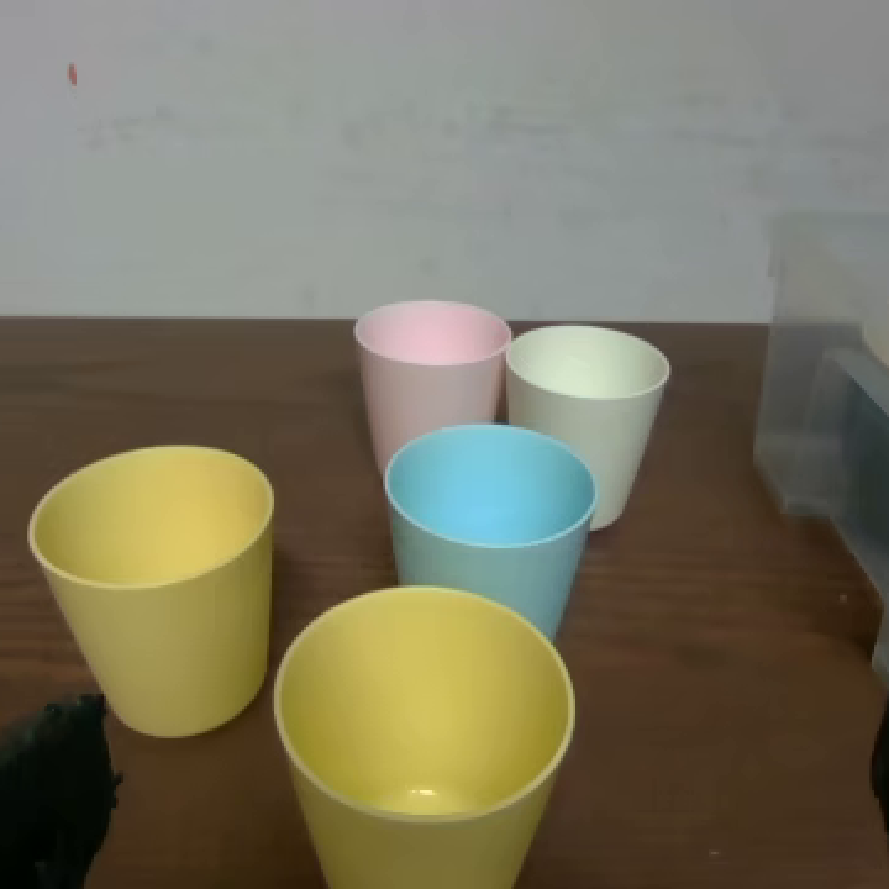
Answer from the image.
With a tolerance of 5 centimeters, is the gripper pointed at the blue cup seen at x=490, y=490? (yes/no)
no

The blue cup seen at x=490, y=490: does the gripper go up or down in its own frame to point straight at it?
You'd move down.

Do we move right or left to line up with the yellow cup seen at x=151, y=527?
Pretty sure it's left.

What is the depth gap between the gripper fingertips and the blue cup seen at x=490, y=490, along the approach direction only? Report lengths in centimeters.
21.1 centimeters forward.

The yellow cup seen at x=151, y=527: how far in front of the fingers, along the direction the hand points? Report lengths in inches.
7.0 inches more.

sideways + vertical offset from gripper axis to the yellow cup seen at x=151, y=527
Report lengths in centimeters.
Move 11.9 centimeters left and 8.3 centimeters down.

